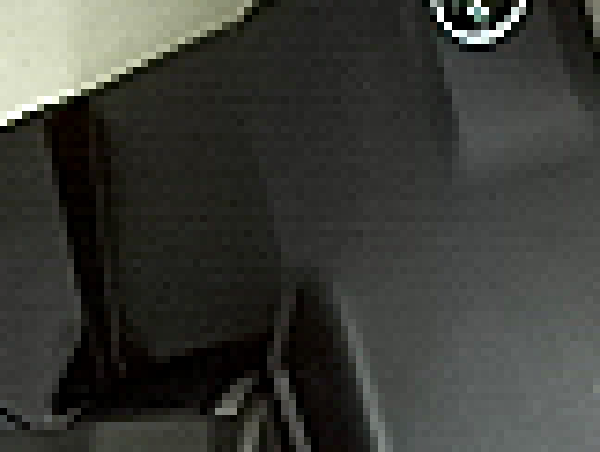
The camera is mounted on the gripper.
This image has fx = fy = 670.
Of the two, the point at (566, 270) and the point at (314, 240), the farther is the point at (314, 240).
Out of the point at (70, 314) and the point at (492, 285), closest to the camera is the point at (492, 285).
The point at (529, 344) is at a depth of 37.3 cm.
The distance between the lens and the point at (485, 62) is 37.5 cm.
Measured from the camera, the point at (218, 396) is 40.9 cm away.
